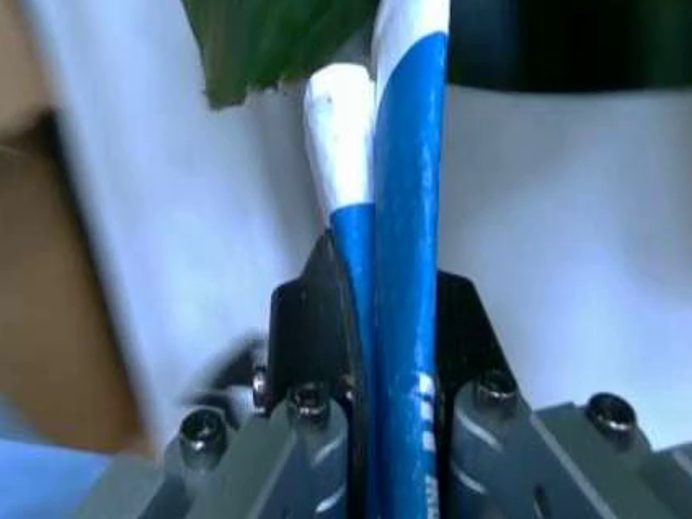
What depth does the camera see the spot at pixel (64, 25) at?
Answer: 17.9 inches
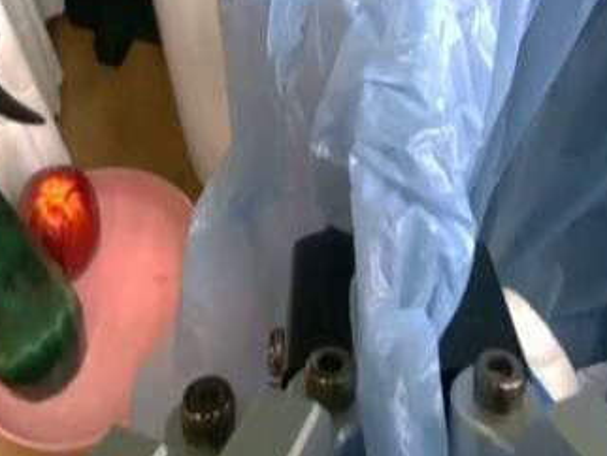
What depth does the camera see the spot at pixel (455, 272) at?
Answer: 4.0 inches
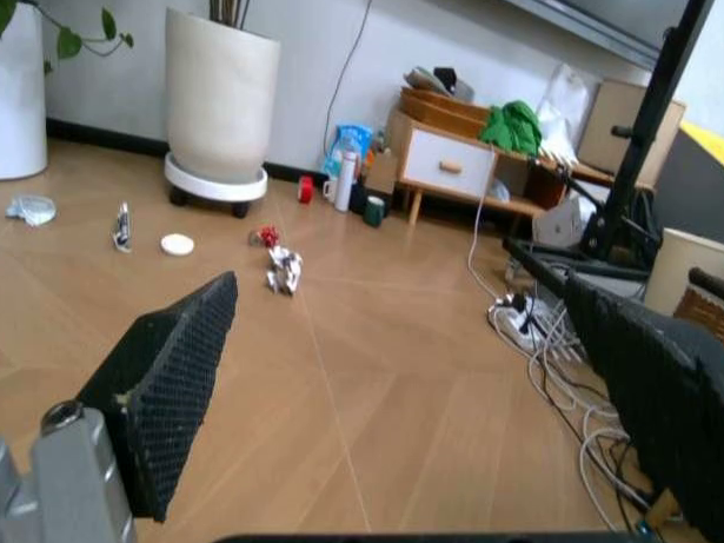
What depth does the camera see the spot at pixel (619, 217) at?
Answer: 66.7 inches
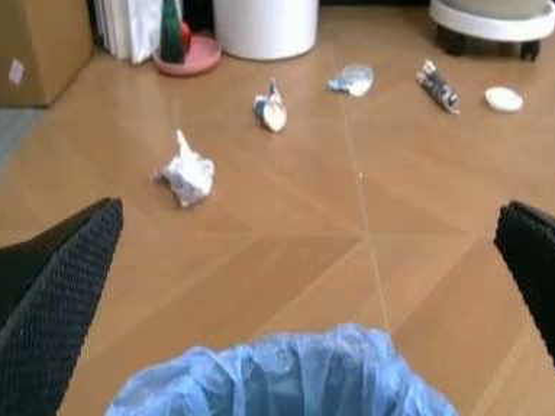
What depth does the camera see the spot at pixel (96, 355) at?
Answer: 27.3 inches
